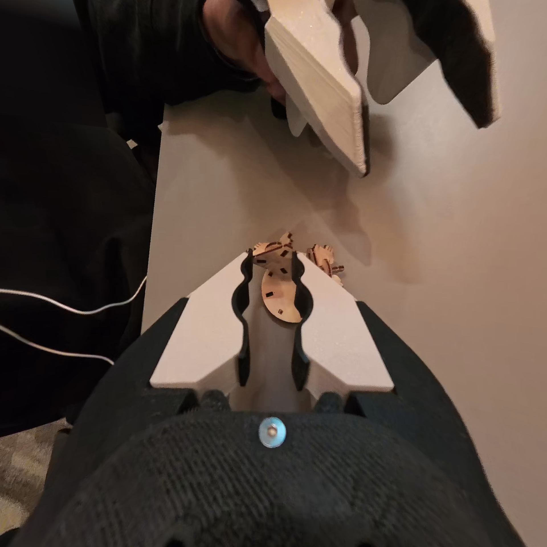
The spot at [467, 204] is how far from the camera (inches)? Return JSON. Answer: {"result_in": 5.6}
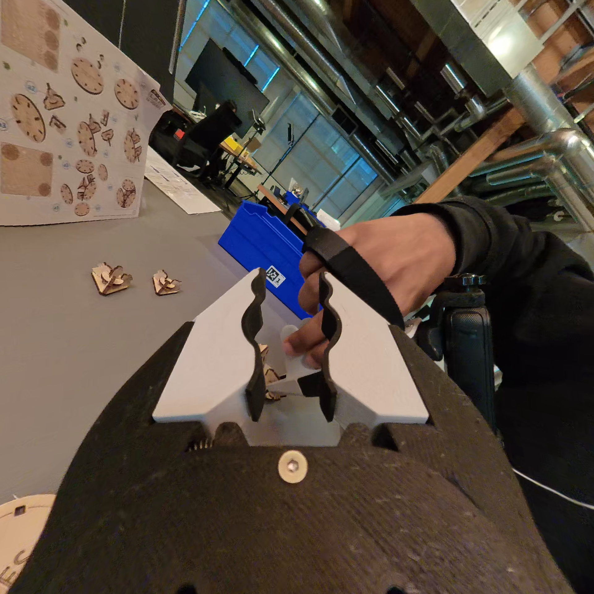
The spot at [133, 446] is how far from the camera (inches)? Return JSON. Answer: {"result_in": 2.2}
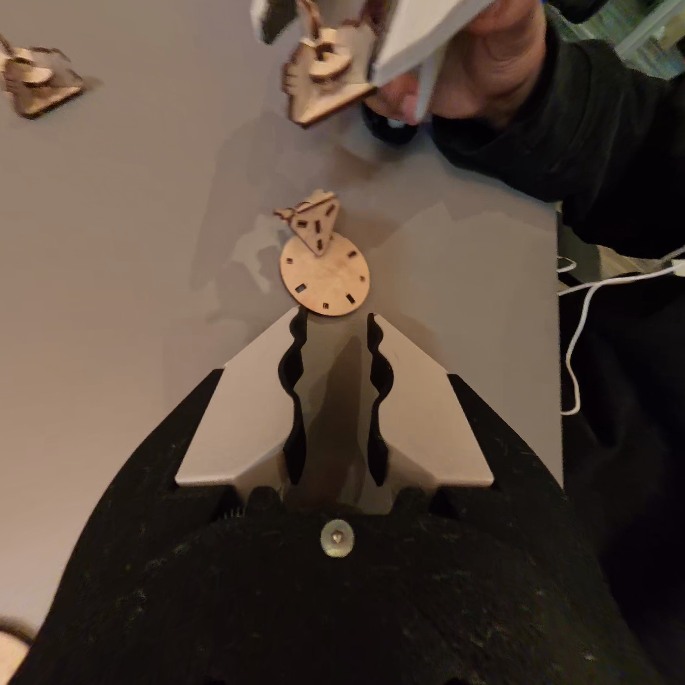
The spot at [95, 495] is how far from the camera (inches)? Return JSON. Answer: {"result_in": 4.1}
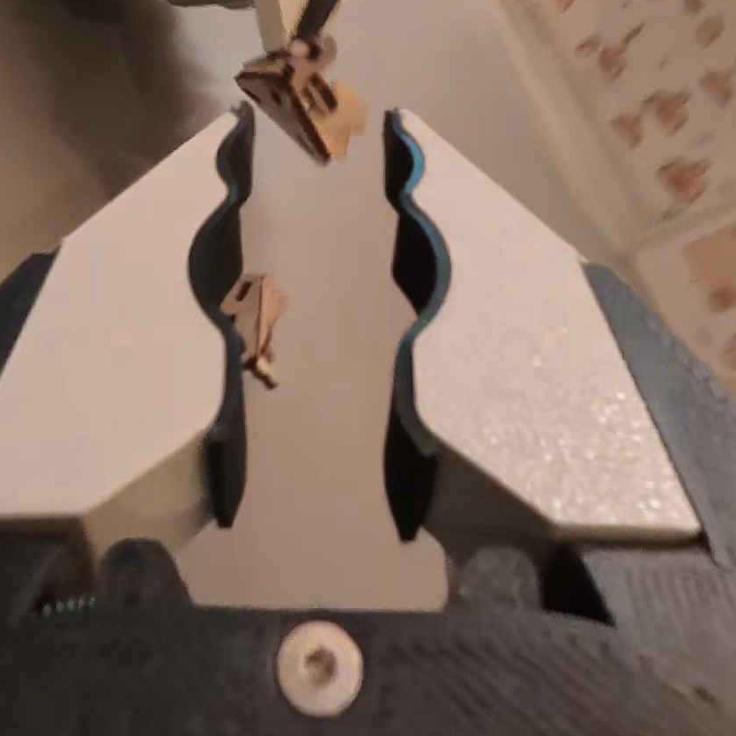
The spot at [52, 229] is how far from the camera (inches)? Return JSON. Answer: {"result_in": 7.9}
